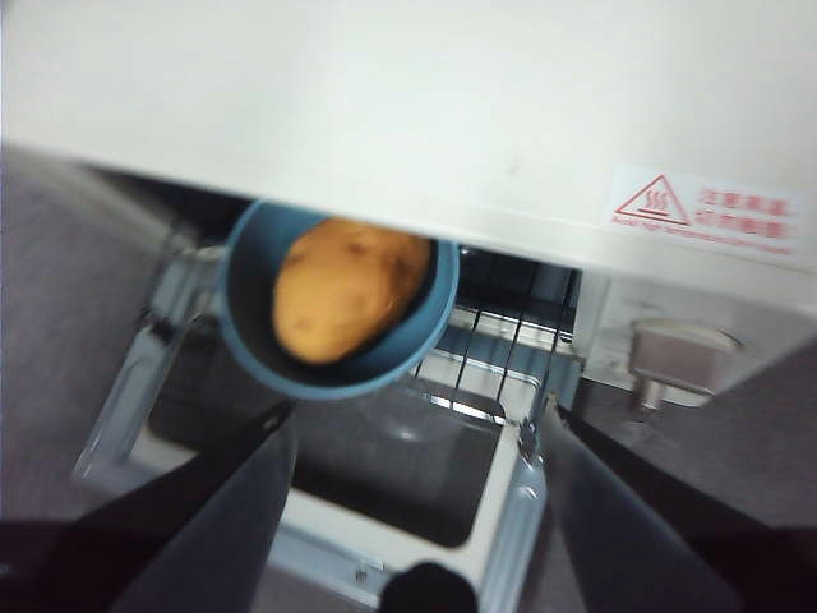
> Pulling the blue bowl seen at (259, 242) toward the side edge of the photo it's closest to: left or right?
Left.
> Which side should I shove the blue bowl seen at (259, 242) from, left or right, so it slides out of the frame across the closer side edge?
Right.
